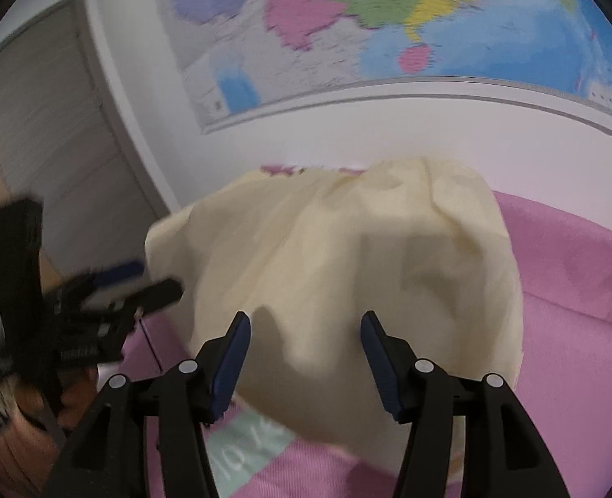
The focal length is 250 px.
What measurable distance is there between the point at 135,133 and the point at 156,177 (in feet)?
0.814

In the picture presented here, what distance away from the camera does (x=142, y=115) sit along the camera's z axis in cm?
74.3

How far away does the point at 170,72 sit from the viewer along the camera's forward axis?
463mm

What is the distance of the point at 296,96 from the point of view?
0.286 metres

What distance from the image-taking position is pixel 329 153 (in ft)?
0.967

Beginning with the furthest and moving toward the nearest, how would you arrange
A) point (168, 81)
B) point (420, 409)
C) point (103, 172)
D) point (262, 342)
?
point (103, 172), point (168, 81), point (262, 342), point (420, 409)

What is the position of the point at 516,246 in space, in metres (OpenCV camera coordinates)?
(0.187, -0.005, 0.167)

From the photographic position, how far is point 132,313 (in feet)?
0.397

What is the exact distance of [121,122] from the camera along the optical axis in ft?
2.795

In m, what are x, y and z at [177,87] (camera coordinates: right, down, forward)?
(-0.318, -0.410, 0.483)

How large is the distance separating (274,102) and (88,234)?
1129 mm

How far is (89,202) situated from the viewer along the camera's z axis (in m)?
0.843

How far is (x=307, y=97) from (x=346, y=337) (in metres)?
0.281

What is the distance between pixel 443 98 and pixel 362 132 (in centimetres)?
9.9

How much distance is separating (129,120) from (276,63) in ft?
3.270

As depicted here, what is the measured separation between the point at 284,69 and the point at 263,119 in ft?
0.310

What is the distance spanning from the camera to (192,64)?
1.304ft

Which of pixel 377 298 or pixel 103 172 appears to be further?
pixel 103 172

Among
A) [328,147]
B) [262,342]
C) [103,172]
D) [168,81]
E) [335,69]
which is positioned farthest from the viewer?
[103,172]

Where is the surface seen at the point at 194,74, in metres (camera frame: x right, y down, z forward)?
(-0.238, -0.383, 0.417)

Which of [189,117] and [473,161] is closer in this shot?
[473,161]

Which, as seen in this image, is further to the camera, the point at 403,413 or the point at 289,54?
the point at 289,54

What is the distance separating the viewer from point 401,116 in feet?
0.681
